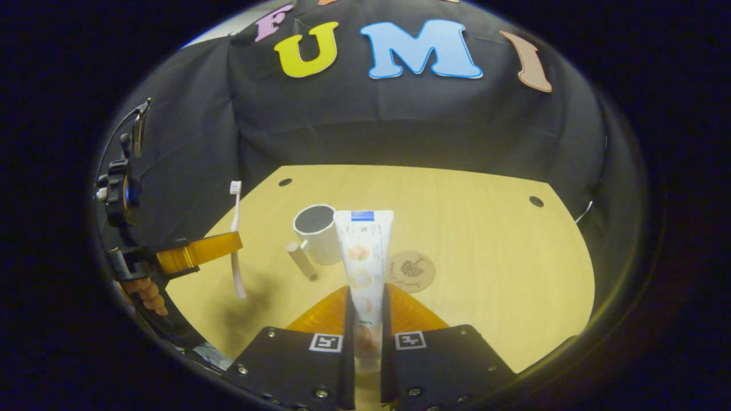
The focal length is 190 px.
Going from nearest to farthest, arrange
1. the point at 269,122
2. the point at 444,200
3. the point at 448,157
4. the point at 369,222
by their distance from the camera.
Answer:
the point at 369,222 < the point at 444,200 < the point at 448,157 < the point at 269,122

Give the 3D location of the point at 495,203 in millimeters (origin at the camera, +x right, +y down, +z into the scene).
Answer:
(346, -22, 403)

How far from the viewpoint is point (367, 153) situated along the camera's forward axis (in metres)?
0.665

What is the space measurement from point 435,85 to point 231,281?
2.558 feet

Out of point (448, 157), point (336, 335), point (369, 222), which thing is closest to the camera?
point (336, 335)

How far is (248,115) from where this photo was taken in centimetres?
69.0

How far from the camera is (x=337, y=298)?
0.116m

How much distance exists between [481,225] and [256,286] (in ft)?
1.627

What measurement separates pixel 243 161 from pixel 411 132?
1.005m

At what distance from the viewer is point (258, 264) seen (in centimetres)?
32.5

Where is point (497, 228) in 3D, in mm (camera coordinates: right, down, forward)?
(294, 46, 336)

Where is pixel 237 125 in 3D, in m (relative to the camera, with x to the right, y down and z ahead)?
(-0.756, -0.561, 0.753)

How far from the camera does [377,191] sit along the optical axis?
0.518m

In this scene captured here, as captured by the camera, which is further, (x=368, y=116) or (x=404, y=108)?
(x=368, y=116)

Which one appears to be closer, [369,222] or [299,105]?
[369,222]

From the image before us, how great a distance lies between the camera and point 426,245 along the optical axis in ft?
1.101

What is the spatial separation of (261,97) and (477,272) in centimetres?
107.6

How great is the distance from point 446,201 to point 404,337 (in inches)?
17.01

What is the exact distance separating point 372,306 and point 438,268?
0.211 meters

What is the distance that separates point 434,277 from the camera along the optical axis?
0.275 metres

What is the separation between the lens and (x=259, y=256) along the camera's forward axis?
1.131ft

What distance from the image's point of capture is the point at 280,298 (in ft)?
0.854

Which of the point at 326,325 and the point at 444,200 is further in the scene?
the point at 444,200
